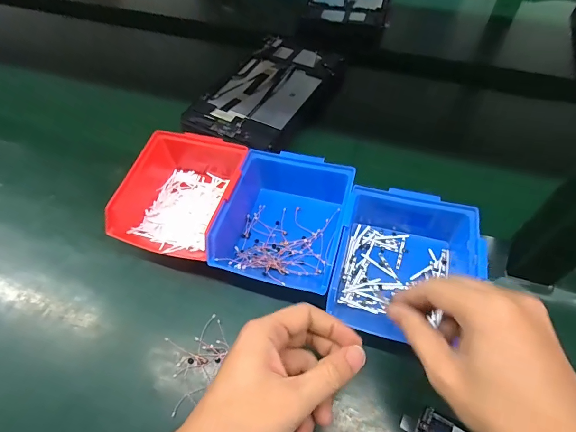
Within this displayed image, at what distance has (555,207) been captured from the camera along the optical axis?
29.2 cm

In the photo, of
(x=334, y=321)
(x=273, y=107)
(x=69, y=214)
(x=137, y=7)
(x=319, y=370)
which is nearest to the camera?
(x=319, y=370)

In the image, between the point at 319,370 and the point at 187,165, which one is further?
the point at 187,165

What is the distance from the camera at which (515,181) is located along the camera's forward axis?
39.5cm

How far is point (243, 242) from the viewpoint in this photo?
0.397m

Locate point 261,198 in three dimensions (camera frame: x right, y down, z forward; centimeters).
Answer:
(-3.3, -2.1, 43.0)

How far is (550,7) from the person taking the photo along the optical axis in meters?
0.717

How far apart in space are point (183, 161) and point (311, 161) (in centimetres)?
18.6

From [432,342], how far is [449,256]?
16.5 centimetres

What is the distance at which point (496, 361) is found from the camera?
19.2 cm

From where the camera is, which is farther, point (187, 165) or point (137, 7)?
point (137, 7)

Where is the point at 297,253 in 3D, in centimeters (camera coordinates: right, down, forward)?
(1.1, 4.1, 38.4)

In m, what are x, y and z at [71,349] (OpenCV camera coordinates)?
(-0.214, 0.132, 0.347)

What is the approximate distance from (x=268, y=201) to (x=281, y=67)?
0.837ft

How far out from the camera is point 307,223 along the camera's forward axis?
40.5 centimetres

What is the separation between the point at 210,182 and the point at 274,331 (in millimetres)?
249

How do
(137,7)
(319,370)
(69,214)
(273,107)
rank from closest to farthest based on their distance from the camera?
1. (319,370)
2. (69,214)
3. (273,107)
4. (137,7)

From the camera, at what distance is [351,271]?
373 mm

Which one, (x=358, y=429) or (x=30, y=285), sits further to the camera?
(x=30, y=285)

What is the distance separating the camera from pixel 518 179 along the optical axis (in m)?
0.394

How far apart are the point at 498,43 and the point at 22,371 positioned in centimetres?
102.8

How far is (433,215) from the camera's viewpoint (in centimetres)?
39.3

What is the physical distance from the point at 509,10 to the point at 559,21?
0.330ft
